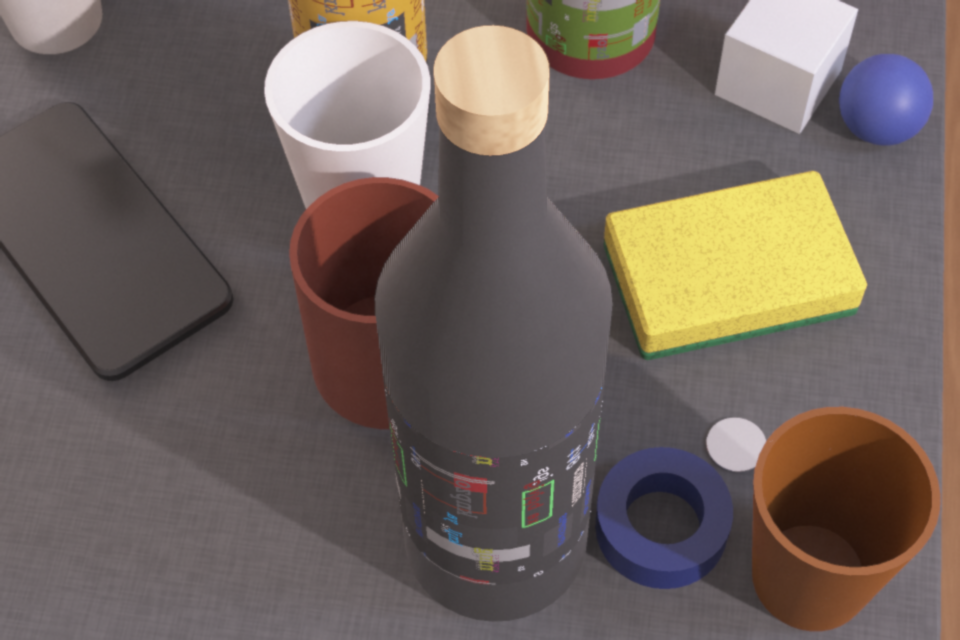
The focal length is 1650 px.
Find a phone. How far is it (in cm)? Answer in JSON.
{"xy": [100, 245], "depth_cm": 75.6}
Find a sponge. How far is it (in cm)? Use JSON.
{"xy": [732, 265], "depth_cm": 72.7}
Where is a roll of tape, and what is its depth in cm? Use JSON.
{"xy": [677, 481], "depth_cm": 68.6}
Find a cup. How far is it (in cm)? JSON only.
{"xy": [349, 106], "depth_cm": 74.2}
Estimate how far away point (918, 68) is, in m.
0.765
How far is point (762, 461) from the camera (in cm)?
61.2
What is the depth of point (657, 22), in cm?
83.1
